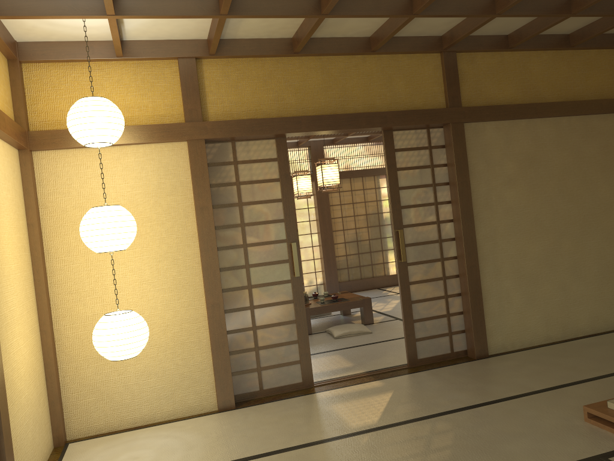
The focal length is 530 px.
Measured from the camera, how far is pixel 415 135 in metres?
5.07

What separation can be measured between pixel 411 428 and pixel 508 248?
7.72ft

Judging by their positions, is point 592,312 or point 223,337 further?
point 592,312

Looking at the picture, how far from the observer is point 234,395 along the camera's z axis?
4.39 metres

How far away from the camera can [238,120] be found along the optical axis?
4.41 metres

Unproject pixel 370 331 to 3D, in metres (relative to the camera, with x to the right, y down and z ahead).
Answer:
(0.79, 1.24, 6.58)

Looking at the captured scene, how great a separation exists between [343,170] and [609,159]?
18.0 feet

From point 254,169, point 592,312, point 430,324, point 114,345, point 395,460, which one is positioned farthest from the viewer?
point 592,312

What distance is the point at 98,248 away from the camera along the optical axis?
3.44m

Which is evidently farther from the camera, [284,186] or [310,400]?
[284,186]

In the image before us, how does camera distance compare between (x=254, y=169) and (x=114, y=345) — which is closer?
(x=114, y=345)

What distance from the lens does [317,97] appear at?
4675mm

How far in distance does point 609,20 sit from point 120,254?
15.7 feet

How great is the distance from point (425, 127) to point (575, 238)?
195 cm

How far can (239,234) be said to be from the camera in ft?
15.1

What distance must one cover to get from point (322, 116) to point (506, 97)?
1.94 metres

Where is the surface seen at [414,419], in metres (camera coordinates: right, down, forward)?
(0.75, 1.32, 3.71)

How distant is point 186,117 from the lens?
4.32 metres

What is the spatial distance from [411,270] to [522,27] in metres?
2.48

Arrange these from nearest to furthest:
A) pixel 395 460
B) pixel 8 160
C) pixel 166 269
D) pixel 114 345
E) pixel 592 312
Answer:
pixel 395 460 < pixel 114 345 < pixel 8 160 < pixel 166 269 < pixel 592 312

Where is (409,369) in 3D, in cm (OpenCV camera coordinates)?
(95, 129, 493)

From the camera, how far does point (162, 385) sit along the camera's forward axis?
4.28 m

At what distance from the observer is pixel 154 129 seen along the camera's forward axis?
4.23 metres
